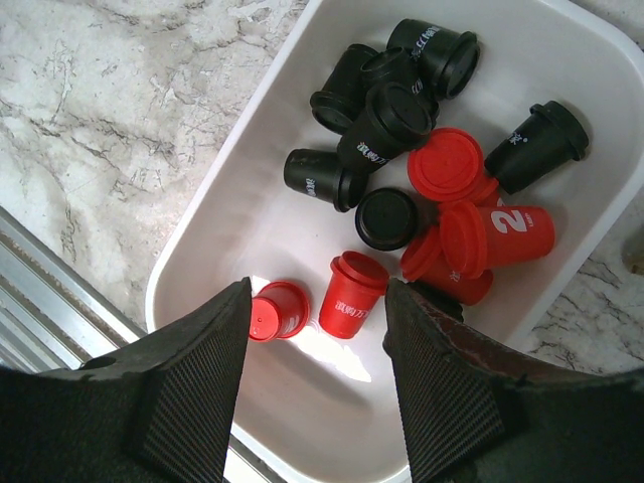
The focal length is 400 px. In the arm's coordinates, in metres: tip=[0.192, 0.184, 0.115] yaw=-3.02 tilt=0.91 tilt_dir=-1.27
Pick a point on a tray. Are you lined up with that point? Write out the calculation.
Tray: at (303, 404)
Spot straight below the gripper: (341, 278)
Offset right in the picture: about -0.028 m
Offset up in the picture: about -0.079 m
Picture right, in the arm's axes = (cos(yaw), sin(yaw)) = (cos(-3.02), sin(-3.02)) = (-0.993, -0.121)
Picture up, in the arm's axes = (-sin(yaw), cos(yaw)) = (0.121, -0.993)
Move = offset right * picture right + offset up * picture up = -0.028 * (-0.993, -0.121) + (-0.079) * (0.121, -0.993) = (0.018, 0.082) m
Target = tip + move = (0.192, 0.184) + (0.018, 0.082) = (0.210, 0.266) m
Length of the move = sqrt(0.018^2 + 0.082^2) = 0.084 m
Lined up (within 0.02 m)? 0.084 >= 0.02, so no
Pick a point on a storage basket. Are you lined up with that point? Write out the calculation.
Storage basket: at (253, 231)
Spot straight below the gripper: (341, 278)
Offset right in the picture: about -0.063 m
Offset up in the picture: about 0.027 m
Picture right, in the arm's axes = (cos(yaw), sin(yaw)) = (cos(-3.02), sin(-3.02)) = (-0.993, -0.121)
Picture up, in the arm's axes = (-sin(yaw), cos(yaw)) = (0.121, -0.993)
Move = offset right * picture right + offset up * picture up = -0.063 * (-0.993, -0.121) + 0.027 * (0.121, -0.993) = (0.066, -0.019) m
Target = tip + move = (0.192, 0.184) + (0.066, -0.019) = (0.258, 0.165) m
Length of the move = sqrt(0.066^2 + (-0.019)^2) = 0.069 m
Lined up (within 0.02 m)? 0.069 >= 0.02, so no
